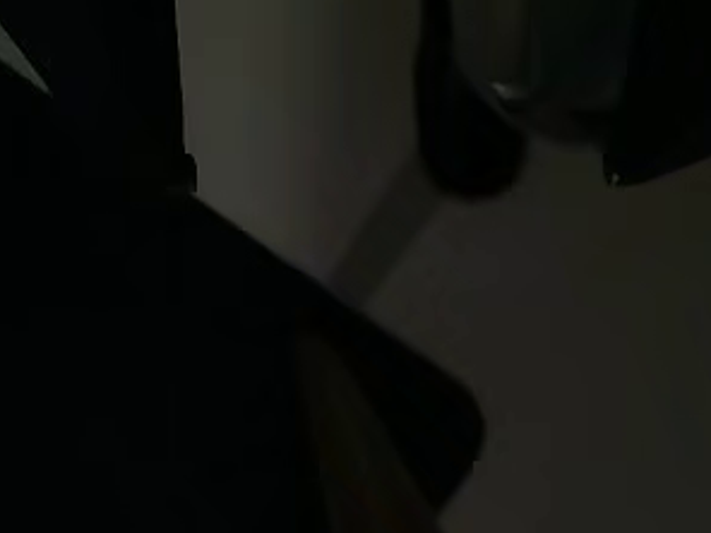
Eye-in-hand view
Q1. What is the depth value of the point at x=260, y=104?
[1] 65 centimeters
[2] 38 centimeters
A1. [1]

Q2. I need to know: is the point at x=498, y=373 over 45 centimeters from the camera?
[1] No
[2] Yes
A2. [2]

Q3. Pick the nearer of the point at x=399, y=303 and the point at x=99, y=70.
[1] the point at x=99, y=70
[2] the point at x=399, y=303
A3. [1]

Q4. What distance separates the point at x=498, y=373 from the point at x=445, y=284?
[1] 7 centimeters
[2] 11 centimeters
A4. [1]

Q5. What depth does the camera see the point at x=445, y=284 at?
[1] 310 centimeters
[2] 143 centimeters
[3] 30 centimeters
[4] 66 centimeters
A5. [4]

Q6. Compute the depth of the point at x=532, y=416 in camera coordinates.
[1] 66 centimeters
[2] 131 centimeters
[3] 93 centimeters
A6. [1]

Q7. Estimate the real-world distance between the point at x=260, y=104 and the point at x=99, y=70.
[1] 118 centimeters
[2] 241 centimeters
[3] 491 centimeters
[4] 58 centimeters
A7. [4]

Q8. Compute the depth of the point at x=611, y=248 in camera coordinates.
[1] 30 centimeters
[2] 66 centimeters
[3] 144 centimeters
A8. [2]

